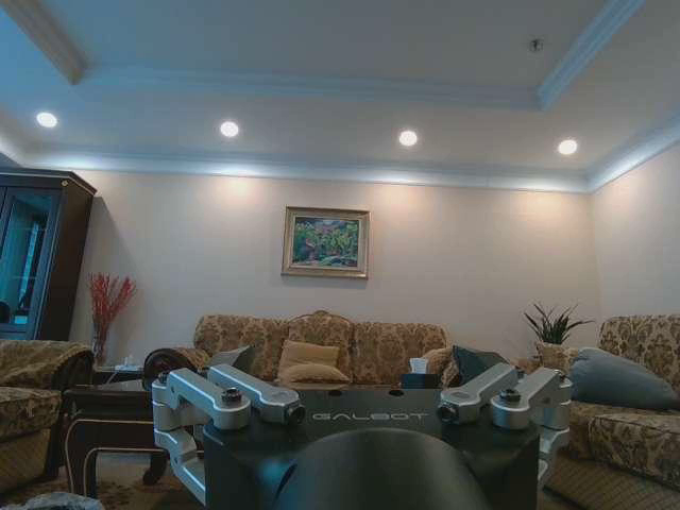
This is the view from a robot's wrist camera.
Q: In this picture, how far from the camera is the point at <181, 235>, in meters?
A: 3.755 m or so.
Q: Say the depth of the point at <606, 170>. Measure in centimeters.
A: Around 381.5 cm.
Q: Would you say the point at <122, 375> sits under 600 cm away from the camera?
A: yes
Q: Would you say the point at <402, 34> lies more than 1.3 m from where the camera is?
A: yes
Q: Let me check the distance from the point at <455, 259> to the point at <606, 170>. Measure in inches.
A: Close to 64.2 in.
